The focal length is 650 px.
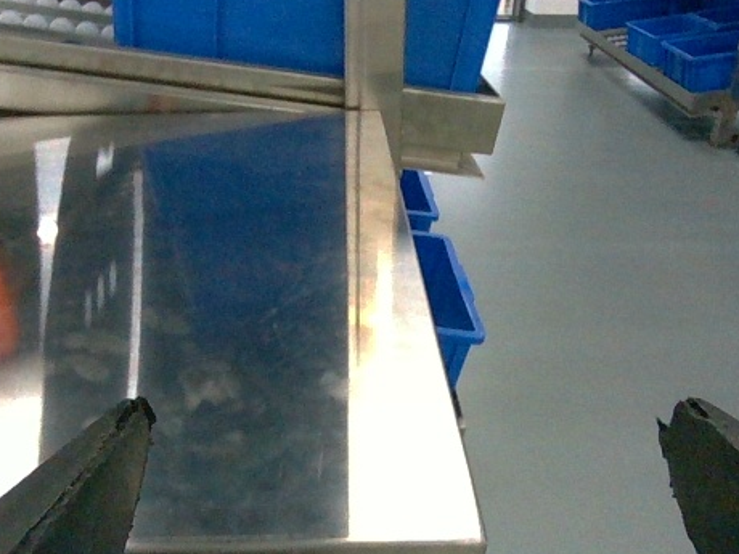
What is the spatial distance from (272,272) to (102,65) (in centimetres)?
45.9

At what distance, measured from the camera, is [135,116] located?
705mm

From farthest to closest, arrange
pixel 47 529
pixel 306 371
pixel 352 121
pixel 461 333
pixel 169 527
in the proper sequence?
pixel 461 333, pixel 352 121, pixel 306 371, pixel 169 527, pixel 47 529

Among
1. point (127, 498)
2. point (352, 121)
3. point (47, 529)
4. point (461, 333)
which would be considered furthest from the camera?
point (461, 333)

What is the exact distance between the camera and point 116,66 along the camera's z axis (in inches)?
28.69

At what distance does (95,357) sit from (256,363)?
0.088 meters

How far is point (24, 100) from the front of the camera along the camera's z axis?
2.336ft

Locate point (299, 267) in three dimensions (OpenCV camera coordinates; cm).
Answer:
(-4.7, -0.6, 42.9)

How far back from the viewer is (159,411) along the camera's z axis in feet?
1.002

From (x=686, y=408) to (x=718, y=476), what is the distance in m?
0.012

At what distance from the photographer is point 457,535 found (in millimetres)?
254

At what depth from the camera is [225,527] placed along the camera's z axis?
25.0 centimetres

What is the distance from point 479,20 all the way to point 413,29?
79mm

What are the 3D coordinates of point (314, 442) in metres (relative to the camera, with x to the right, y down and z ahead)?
(-0.025, 0.075, 0.290)

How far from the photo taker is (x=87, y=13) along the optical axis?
995mm

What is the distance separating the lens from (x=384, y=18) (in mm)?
673

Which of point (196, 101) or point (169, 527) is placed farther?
point (196, 101)

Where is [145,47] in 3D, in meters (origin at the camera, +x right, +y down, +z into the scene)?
(-0.276, -0.282, 0.774)

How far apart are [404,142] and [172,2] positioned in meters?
0.323

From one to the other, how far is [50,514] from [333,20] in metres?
0.762

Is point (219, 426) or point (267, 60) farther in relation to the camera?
point (267, 60)

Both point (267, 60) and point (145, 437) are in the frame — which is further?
point (267, 60)

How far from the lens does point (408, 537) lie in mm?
251
